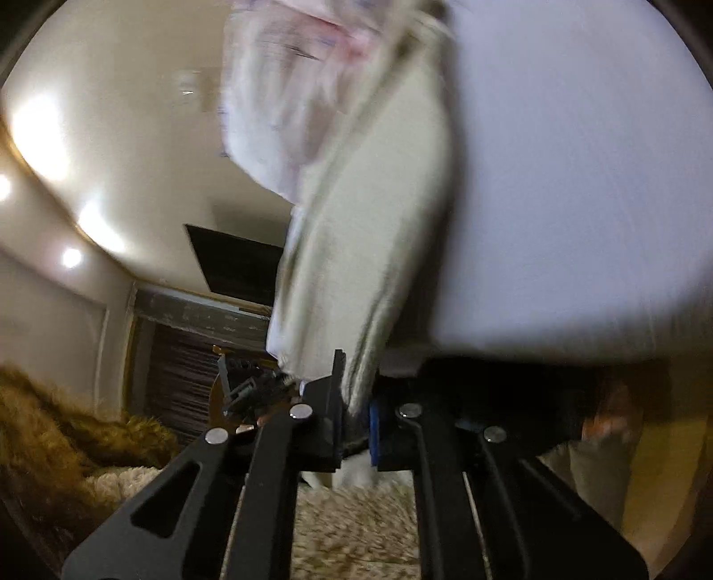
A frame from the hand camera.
Query: For the surface at column 341, row 103 and the surface at column 183, row 122, which is farther from the camera?
Result: the surface at column 183, row 122
Query: Tell me the depth offset from the surface at column 134, row 207 to the surface at column 260, row 344.
Result: 1990 mm
Query: I need the actual distance from the surface at column 169, row 102 to the surface at column 260, row 344, not the on-screen one.
Result: 2853 mm
